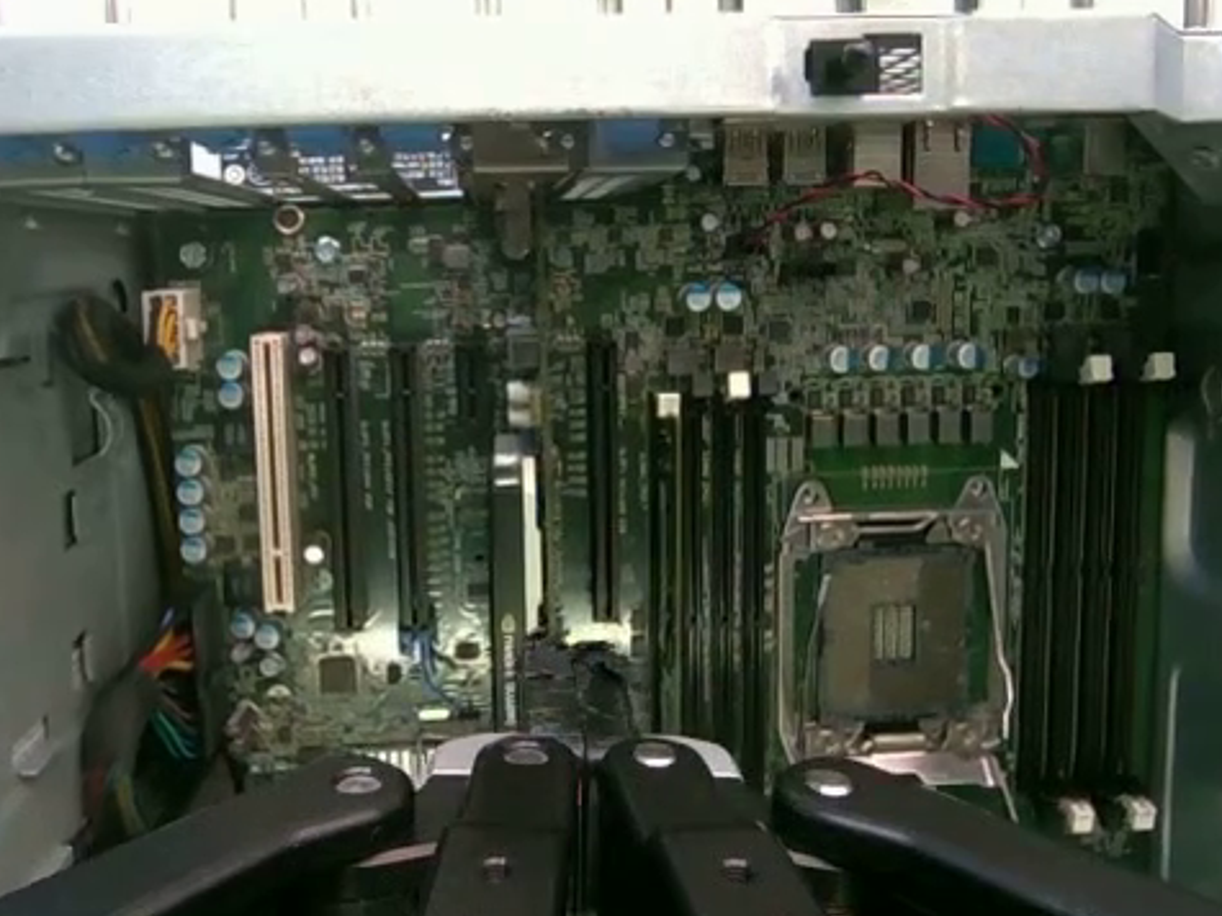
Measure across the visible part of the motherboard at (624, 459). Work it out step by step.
True span ≈ 31.5 cm
Edge pixels: (177, 439), (1148, 483)
Span in the image = √((1148 - 177)² + (483 - 439)²) = 972 px
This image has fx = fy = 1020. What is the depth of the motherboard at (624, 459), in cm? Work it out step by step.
Depth = focal length × true span / span in the image = 1020 × 31.5 / 972 = 33.1 cm
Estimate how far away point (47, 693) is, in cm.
24.6
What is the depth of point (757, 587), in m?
0.329
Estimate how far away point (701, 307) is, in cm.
31.6
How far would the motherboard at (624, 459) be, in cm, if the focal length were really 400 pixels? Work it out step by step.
Depth = focal length × true span / span in the image = 400 × 31.5 / 972 = 13.0 cm
